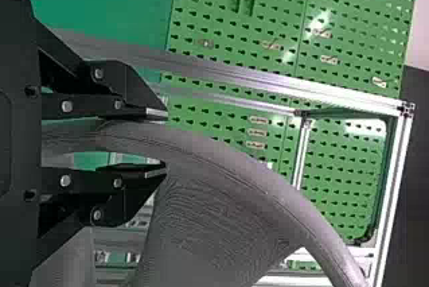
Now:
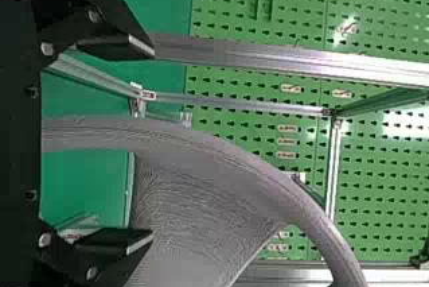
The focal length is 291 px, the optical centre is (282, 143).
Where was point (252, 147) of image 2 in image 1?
[224, 135]
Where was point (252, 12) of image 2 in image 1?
[234, 5]
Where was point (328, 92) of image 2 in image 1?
hidden
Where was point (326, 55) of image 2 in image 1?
[307, 83]
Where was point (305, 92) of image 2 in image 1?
hidden
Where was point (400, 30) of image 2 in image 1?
[368, 39]
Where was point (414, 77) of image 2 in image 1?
[370, 105]
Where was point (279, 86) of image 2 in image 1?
hidden
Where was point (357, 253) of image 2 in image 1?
hidden
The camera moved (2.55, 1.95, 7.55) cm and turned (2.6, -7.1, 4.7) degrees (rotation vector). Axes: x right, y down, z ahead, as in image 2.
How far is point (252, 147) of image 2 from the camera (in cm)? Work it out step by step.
In image 1: (224, 135)
Lens distortion: small
Corrected for the turn = (224, 135) rotated by (-2.6, 7.1, -4.7) degrees = (261, 151)
Shift in x = 261 − 252 = 9 px, too small to triangulate
Depth by eye ≈ 108.0 cm
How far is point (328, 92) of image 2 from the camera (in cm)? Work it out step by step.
In image 1: hidden, so can't triangulate
Depth by eye ≈ 111.7 cm
